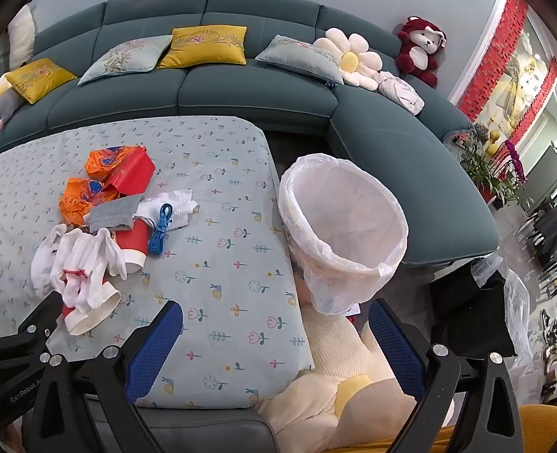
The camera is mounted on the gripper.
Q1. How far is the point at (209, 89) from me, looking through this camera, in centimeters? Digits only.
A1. 79.0

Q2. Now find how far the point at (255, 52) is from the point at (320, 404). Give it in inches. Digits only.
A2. 60.3

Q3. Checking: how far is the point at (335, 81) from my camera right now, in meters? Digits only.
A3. 0.925

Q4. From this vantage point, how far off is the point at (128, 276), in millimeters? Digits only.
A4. 255

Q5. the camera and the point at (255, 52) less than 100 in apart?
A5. Yep.

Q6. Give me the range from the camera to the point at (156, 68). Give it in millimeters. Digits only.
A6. 790

